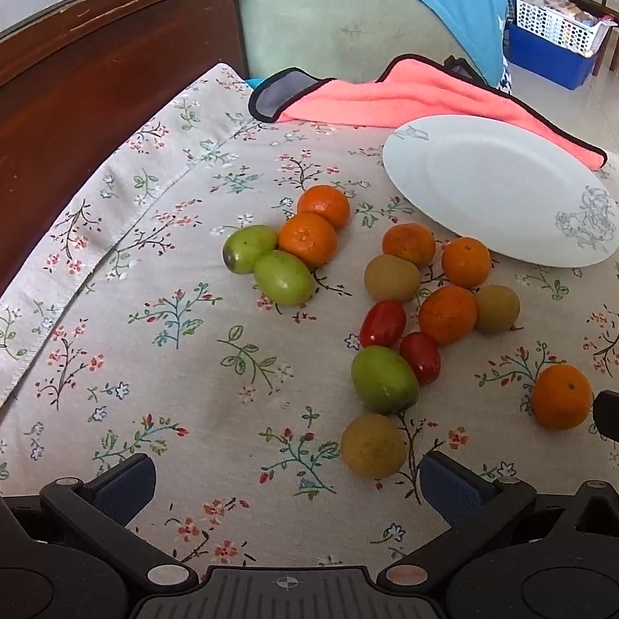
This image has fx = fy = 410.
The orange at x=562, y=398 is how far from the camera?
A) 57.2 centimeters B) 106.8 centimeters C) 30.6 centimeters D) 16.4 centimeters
D) 16.4 centimeters
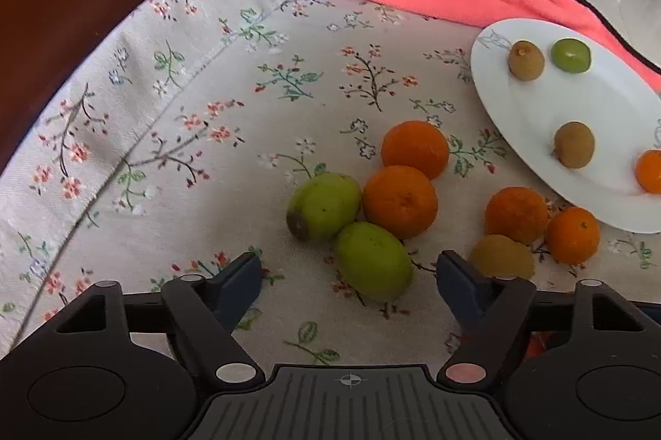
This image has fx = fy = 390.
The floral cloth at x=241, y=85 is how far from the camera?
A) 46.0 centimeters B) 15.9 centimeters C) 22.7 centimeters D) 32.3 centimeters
C) 22.7 centimeters
